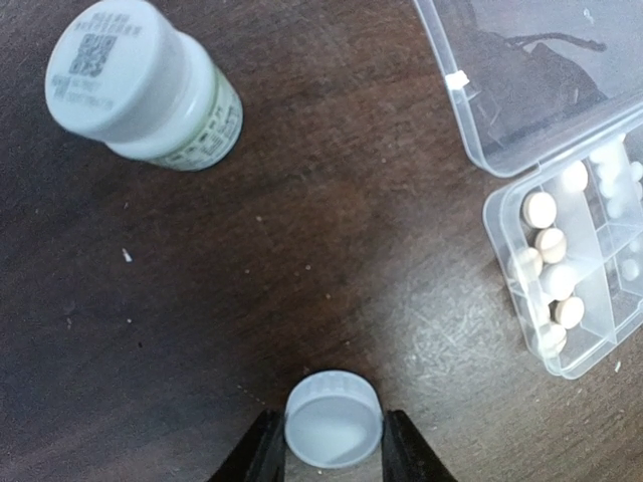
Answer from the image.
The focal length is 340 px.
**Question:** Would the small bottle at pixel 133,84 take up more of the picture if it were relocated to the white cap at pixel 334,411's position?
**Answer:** no

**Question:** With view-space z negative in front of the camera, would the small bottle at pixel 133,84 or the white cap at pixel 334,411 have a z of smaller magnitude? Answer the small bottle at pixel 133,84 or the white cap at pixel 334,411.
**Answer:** the small bottle

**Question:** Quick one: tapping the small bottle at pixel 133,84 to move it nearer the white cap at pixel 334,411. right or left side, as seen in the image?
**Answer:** left

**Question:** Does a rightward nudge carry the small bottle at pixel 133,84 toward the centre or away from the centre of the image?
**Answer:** toward the centre

